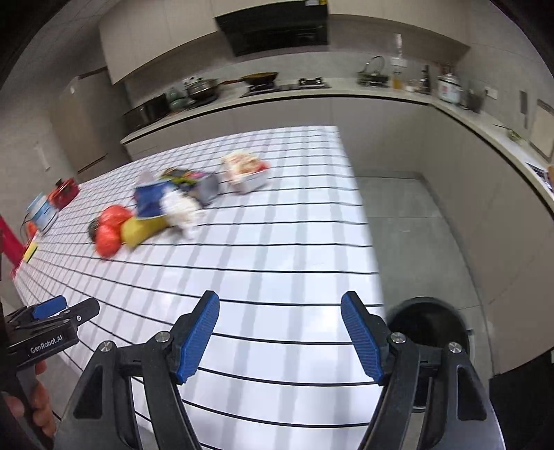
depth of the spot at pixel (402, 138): 141 cm
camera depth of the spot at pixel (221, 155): 48 cm
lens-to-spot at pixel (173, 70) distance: 155 cm
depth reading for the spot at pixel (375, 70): 130 cm
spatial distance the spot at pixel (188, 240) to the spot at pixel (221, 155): 28 cm
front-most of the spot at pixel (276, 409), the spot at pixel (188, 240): The spot at pixel (276, 409)
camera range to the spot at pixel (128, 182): 51 cm
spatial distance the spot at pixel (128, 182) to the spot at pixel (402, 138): 186 cm
